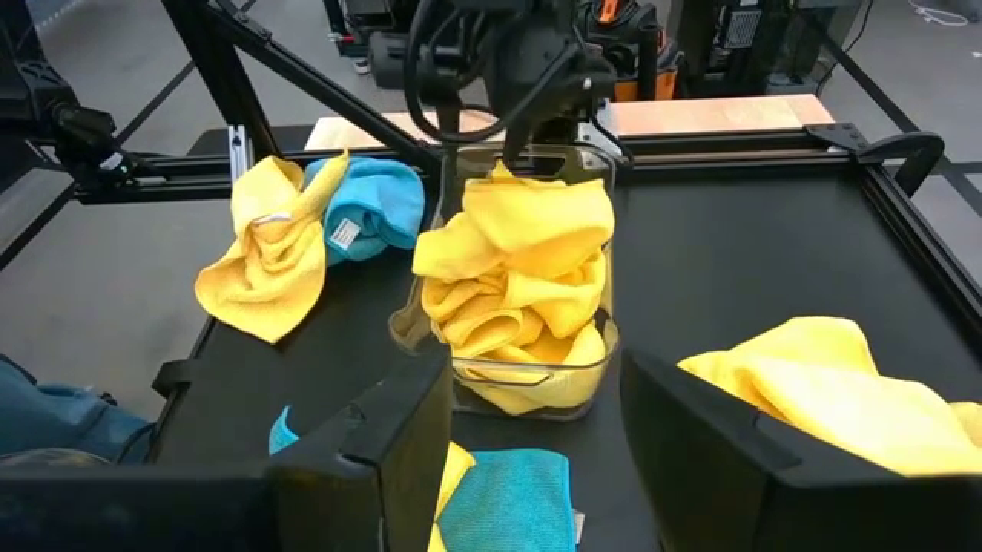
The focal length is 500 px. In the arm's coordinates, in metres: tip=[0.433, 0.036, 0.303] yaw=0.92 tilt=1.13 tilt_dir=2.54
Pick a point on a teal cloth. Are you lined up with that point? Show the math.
Teal cloth: pixel (510, 508)
Going straight down, the gripper lands: below the image
Offset right in the image ~ -0.031 m
Offset up in the image ~ 0.072 m
Image right, in the arm's axes = (cos(yaw), sin(yaw)) = (cos(0.92), sin(0.92)) = (0.606, 0.796)
Image up, in the arm's axes = (-sin(yaw), cos(yaw)) = (-0.796, 0.606)
Move = offset right * image right + offset up * image up = -0.031 * (0.606, 0.796) + 0.072 * (-0.796, 0.606) = (-0.076, 0.019) m
Goal = tip + move = (0.433, 0.036) + (-0.076, 0.019) = (0.357, 0.055) m
Distance to move = sqrt((-0.076)**2 + 0.019**2) = 0.078 m
Lined up (within 0.02 m)? 0.078 >= 0.02, so no
